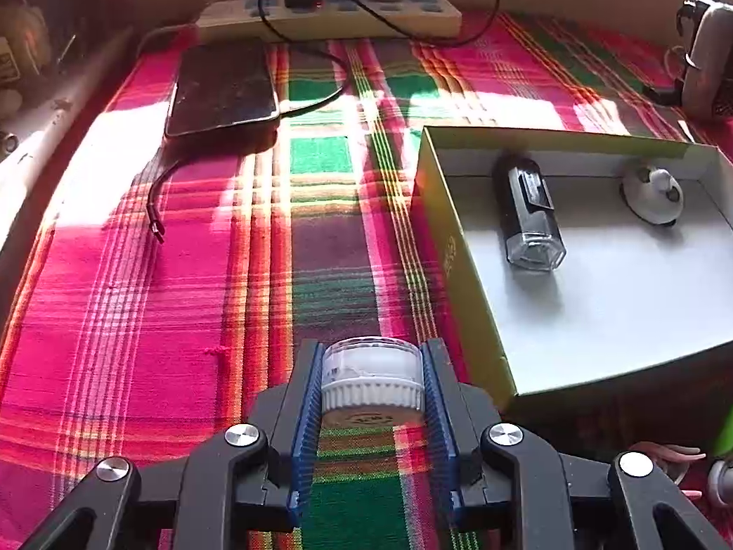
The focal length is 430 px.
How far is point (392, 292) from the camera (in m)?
0.193
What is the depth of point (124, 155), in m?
0.247
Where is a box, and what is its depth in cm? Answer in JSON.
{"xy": [641, 308], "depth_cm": 19.2}
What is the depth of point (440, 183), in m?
0.194
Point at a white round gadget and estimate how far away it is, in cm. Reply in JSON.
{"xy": [372, 378], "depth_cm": 10.2}
